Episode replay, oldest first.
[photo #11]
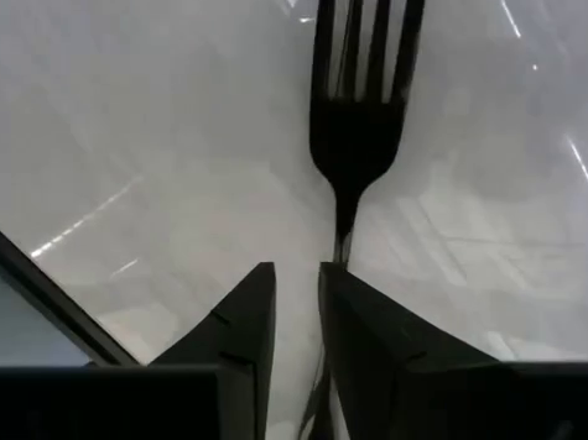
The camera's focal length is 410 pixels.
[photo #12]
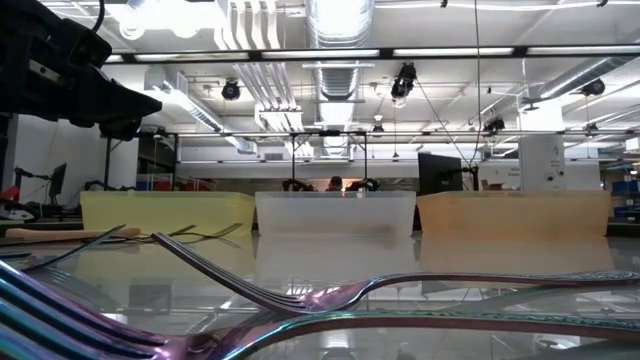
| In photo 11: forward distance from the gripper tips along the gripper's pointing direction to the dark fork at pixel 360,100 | 1.3 cm |
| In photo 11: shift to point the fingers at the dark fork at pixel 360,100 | Right: 1.4 cm and up: 4.7 cm |
